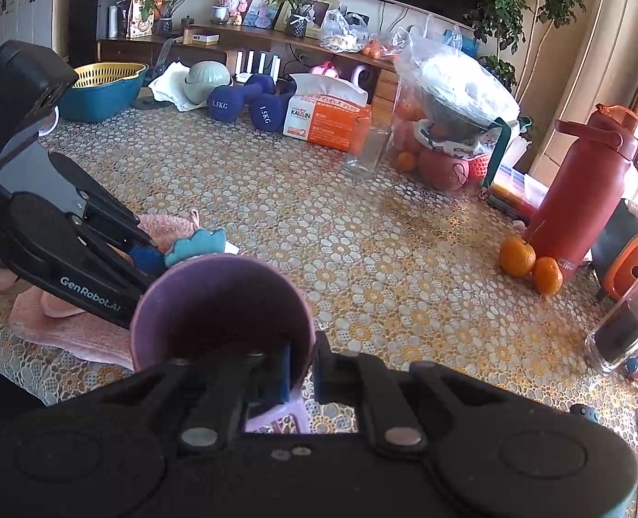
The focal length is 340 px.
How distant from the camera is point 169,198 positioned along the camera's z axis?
0.361 meters

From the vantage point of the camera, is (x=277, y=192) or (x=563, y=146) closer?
(x=277, y=192)

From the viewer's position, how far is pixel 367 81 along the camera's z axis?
5.177ft

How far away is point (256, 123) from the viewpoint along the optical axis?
1.741 feet

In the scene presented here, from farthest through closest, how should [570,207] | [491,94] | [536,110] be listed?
[536,110], [491,94], [570,207]

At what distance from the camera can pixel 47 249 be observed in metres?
0.113

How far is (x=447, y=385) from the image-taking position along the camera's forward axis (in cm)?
7.8

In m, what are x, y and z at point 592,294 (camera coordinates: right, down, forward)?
(0.448, 0.057, 0.427)

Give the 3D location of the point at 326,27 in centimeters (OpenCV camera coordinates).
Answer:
(4.9, -110.4, 138.1)

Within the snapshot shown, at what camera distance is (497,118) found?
417 millimetres

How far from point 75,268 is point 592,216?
1.697ft

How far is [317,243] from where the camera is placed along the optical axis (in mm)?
359

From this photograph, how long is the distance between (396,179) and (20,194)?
0.483 metres

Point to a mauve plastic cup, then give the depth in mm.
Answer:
(217, 307), 157 mm

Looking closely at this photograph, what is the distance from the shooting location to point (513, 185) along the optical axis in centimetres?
53.0

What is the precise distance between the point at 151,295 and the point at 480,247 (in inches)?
16.59

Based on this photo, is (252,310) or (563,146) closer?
(252,310)

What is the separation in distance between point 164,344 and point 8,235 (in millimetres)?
88
